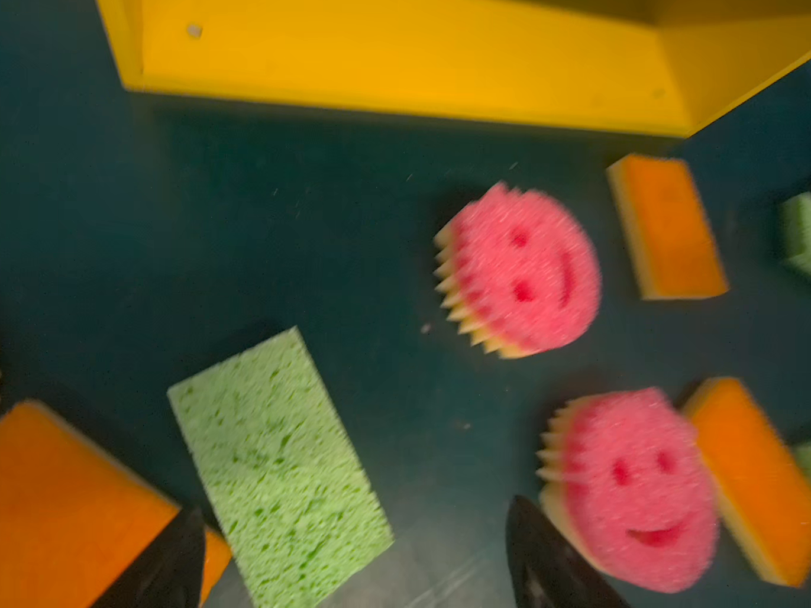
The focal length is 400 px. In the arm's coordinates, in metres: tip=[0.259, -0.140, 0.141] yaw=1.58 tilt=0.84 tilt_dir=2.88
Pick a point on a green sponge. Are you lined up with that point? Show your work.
Green sponge: at (278, 452)
Where the gripper would land, going straight down: (282, 479)
Offset right in the picture ~ -0.003 m
Offset up in the picture ~ 0.012 m
Picture right, in the arm's axes = (cos(yaw), sin(yaw)) = (cos(1.58), sin(1.58)) = (-0.009, 1.000)
Picture up, in the arm's axes = (-sin(yaw), cos(yaw)) = (-1.000, -0.009)
Move = offset right * picture right + offset up * picture up = -0.003 * (-0.009, 1.000) + 0.012 * (-1.000, -0.009) = (-0.012, -0.003) m
Target = tip + move = (0.259, -0.140) + (-0.012, -0.003) = (0.247, -0.143) m
Distance to move = sqrt((-0.012)**2 + (-0.003)**2) = 0.012 m
Lined up (within 0.02 m)? 0.012 < 0.02, so yes
